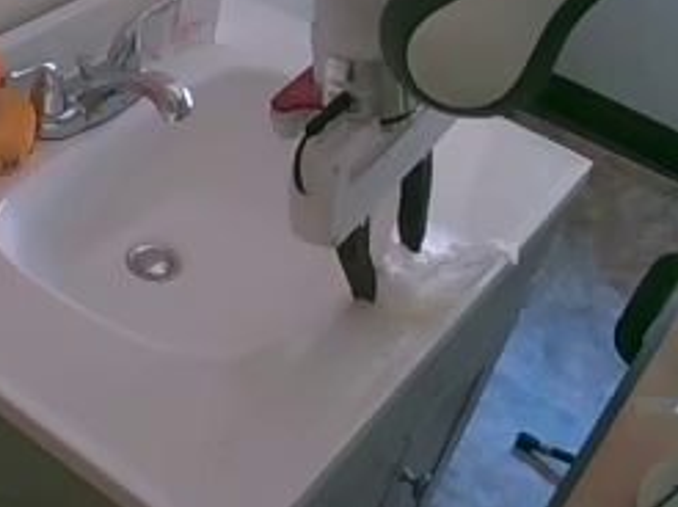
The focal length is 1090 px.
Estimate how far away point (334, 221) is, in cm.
76.5
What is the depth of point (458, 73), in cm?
61.1
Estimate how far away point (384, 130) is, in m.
0.783
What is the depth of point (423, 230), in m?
0.903
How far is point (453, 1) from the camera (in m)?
0.596
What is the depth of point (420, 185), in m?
0.874
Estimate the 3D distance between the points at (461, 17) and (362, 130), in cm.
17.0
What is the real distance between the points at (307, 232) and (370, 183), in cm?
6.1
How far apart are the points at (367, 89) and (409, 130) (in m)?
0.083
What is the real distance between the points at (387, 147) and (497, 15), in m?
0.211
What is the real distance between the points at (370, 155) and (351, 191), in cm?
3.3
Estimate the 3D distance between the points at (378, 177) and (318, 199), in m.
0.069
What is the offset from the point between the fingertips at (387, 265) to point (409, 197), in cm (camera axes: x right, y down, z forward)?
1.6, -5.6, -0.9
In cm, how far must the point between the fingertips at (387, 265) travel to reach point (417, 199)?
6.0
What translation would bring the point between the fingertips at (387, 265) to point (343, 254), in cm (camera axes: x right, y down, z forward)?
-4.4, -0.9, -5.5
